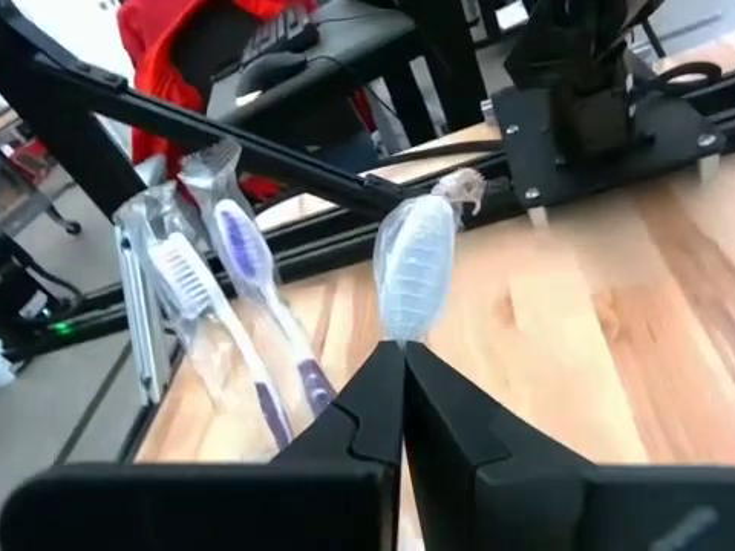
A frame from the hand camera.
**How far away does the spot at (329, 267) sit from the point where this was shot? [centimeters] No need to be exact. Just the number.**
43

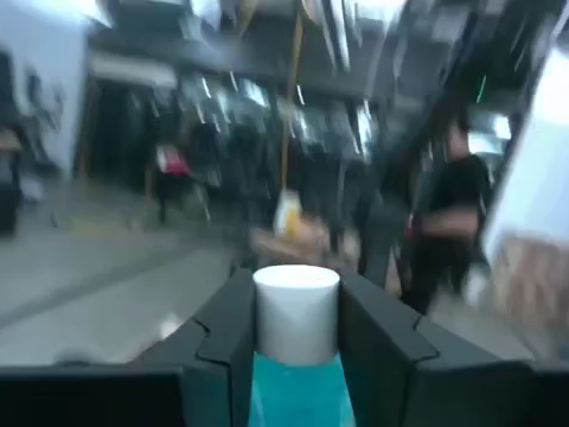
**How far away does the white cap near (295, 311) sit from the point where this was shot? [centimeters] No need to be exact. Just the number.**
9

